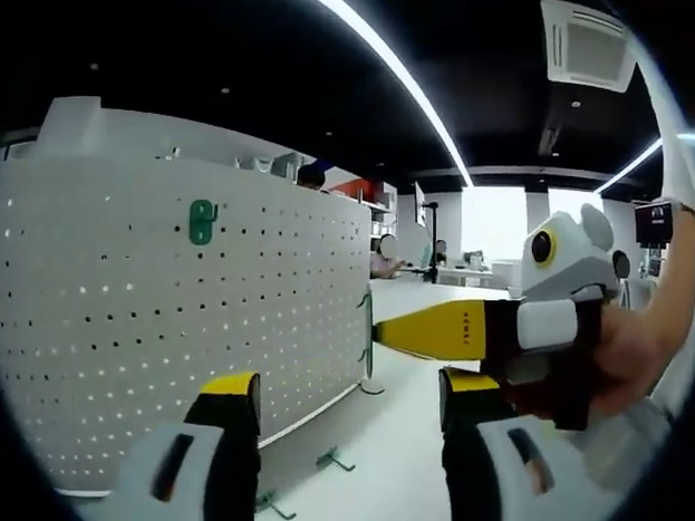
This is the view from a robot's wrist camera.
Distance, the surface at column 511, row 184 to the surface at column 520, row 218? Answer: The surface at column 520, row 218 lies at a distance from the surface at column 511, row 184 of about 0.81 m.
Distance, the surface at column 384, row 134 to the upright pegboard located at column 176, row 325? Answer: The upright pegboard located at column 176, row 325 lies at a distance from the surface at column 384, row 134 of about 3.82 m.
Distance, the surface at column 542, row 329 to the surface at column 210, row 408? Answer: The surface at column 210, row 408 lies at a distance from the surface at column 542, row 329 of about 0.14 m.
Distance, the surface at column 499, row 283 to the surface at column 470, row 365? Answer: The surface at column 470, row 365 lies at a distance from the surface at column 499, row 283 of about 3.17 m.
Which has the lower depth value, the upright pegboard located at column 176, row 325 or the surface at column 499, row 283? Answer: When the upright pegboard located at column 176, row 325 and the surface at column 499, row 283 are compared by distance to the camera, the closer is the upright pegboard located at column 176, row 325.
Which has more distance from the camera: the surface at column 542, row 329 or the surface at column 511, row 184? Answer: Out of the surface at column 511, row 184 and the surface at column 542, row 329, the one further from the camera is the surface at column 511, row 184.
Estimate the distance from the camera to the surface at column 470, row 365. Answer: Measured from the camera, the surface at column 470, row 365 is 0.51 m away.
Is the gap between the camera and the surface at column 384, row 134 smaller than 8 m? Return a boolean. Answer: true
